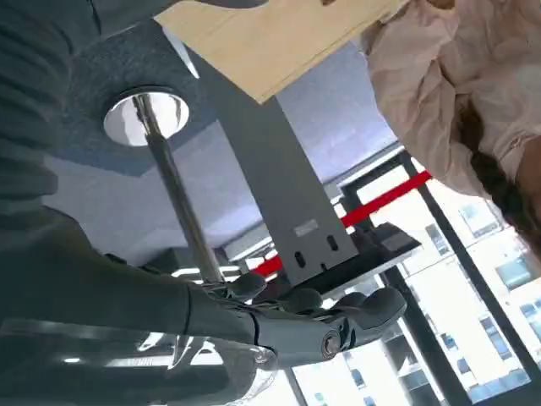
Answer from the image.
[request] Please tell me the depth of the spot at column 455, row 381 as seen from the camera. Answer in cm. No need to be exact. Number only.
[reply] 249
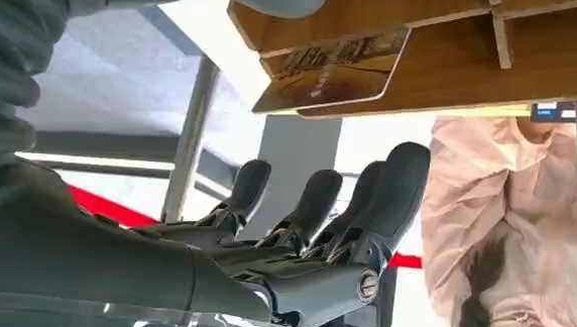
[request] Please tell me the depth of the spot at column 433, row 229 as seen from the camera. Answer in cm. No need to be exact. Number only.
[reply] 77
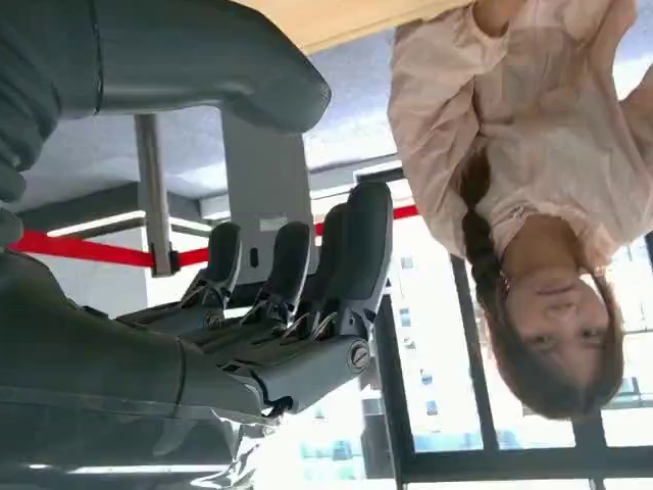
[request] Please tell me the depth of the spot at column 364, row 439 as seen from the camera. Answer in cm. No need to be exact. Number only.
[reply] 295
